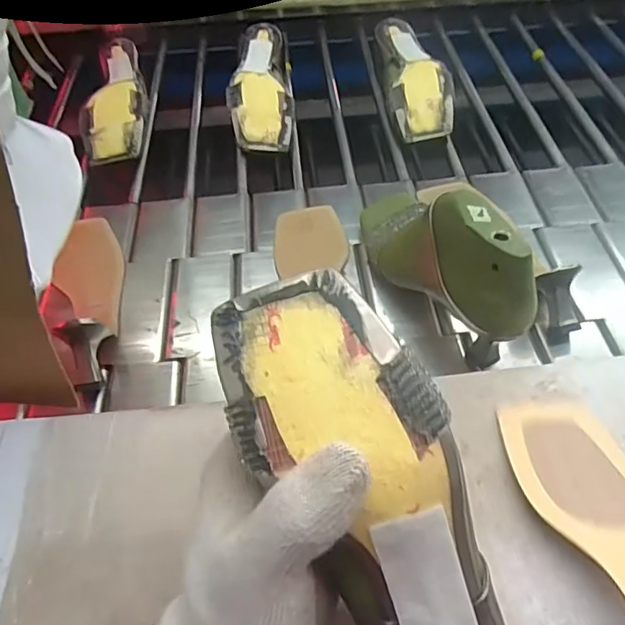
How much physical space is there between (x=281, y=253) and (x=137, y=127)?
26.6 cm

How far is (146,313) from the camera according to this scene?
521mm

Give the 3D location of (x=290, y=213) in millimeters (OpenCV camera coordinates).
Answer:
(-24, -106, 585)

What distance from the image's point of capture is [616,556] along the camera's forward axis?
0.301 meters

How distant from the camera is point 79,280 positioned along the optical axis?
1.766 feet

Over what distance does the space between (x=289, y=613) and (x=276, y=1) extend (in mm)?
929

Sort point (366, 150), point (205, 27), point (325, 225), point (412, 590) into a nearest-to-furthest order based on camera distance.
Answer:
point (412, 590), point (325, 225), point (205, 27), point (366, 150)

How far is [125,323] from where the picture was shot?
51.1 cm

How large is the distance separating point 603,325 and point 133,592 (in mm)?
442

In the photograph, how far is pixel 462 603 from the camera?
21.7 cm

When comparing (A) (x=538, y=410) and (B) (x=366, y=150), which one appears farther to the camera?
(B) (x=366, y=150)

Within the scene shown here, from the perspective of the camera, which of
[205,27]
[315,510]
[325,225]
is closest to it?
[315,510]

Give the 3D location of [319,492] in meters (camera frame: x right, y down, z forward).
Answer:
(0.002, 0.063, 0.191)

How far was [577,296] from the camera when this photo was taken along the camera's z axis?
525 millimetres

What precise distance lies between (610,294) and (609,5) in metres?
0.654

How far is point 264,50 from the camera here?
0.730m

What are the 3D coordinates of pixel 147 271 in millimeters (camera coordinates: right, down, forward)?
(-169, -42, 557)

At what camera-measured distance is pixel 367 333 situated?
0.228 m

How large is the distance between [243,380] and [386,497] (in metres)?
0.074

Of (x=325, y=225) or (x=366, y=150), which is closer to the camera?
(x=325, y=225)

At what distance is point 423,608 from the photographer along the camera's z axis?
0.710 feet

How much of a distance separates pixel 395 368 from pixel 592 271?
40.6 centimetres
